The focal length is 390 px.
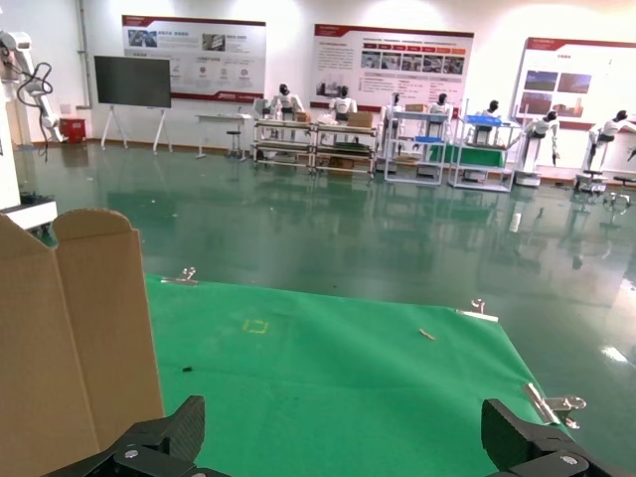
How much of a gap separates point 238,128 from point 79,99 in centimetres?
229.3

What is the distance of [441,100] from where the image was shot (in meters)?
5.363

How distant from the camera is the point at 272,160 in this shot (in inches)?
230.05

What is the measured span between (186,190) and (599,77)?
17.556 feet

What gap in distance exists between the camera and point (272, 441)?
432 millimetres

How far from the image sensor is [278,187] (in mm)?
4543

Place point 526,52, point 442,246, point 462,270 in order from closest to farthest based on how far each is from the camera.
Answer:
point 462,270 → point 442,246 → point 526,52

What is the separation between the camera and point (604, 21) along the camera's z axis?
15.967ft

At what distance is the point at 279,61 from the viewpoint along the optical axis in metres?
5.576

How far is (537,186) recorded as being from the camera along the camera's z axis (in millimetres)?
5284

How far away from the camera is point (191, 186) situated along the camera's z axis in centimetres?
431.5

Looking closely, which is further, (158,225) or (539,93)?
(539,93)

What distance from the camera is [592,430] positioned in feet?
4.474

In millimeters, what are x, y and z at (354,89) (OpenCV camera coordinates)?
(488, -2159, 5550)

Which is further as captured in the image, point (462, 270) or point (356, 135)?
point (356, 135)

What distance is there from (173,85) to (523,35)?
16.062ft

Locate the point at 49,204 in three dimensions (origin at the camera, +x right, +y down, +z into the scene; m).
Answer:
(-1.843, -0.250, 2.621)

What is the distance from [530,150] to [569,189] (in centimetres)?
89.4

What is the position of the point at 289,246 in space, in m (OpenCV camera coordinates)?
(-0.233, 0.046, 2.996)

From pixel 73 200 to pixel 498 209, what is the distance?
4206 mm

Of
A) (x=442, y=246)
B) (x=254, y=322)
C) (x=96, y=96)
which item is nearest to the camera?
(x=254, y=322)

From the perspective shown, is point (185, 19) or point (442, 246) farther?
point (185, 19)

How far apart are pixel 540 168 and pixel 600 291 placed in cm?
330.0
